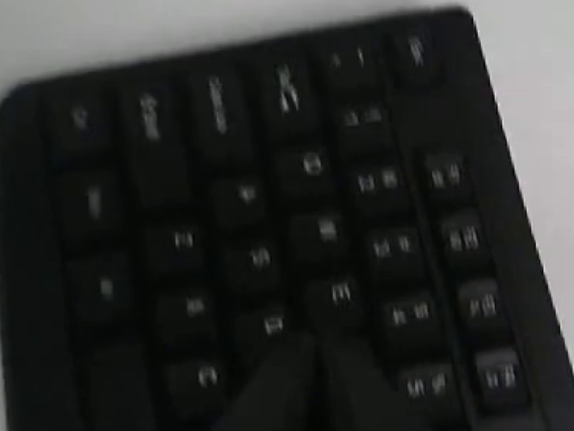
> In a straight line, how far is the keyboard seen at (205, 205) from the fingertips? No need to be exact.
Close to 9 centimeters.
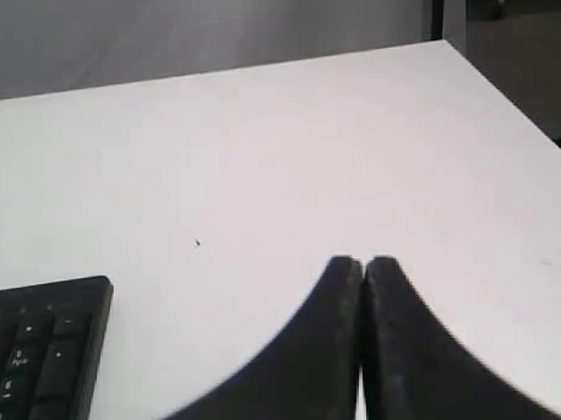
> In a straight line, how far is the keyboard seen at (33, 339) from the fingertips? No need to be exact.
Close to 28 centimeters.
